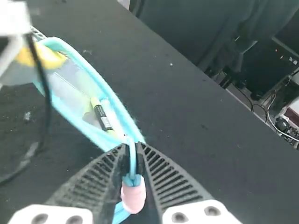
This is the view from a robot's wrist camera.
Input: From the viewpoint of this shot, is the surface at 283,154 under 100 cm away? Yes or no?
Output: Yes.
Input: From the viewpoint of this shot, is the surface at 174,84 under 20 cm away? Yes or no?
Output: No.
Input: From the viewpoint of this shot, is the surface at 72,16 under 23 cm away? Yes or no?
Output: No.
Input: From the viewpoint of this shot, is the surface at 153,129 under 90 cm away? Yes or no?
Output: Yes.
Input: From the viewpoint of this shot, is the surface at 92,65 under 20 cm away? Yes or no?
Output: No.
